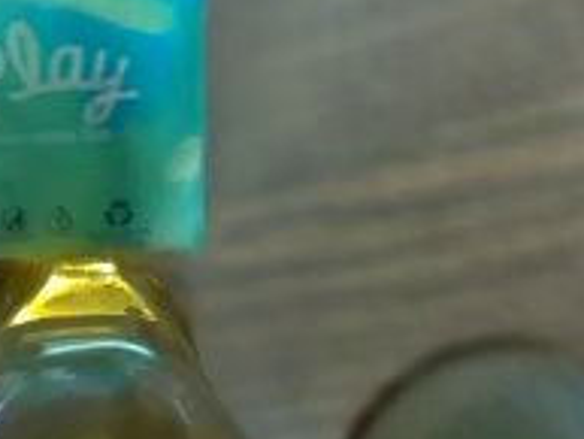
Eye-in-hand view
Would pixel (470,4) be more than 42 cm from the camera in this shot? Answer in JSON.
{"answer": false}

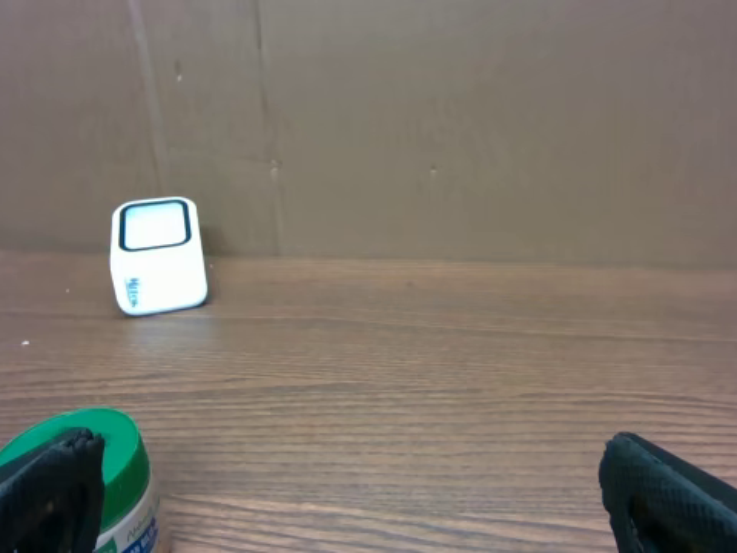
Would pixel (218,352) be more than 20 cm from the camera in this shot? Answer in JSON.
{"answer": true}

